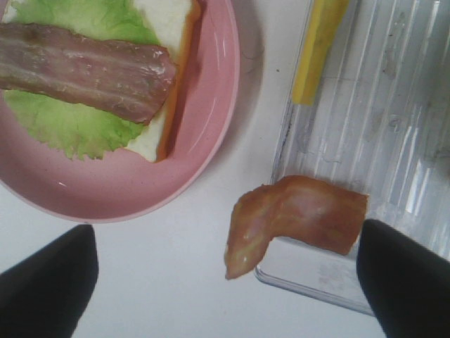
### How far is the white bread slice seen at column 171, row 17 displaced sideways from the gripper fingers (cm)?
3.1 cm left.

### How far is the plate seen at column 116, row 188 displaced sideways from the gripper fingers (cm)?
7.6 cm left.

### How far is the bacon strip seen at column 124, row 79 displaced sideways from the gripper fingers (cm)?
6.1 cm left.

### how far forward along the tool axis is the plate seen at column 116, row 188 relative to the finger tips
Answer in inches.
5.1 in.

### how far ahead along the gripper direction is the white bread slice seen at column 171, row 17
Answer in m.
0.136 m.

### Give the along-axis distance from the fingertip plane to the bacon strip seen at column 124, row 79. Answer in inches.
4.9 in.

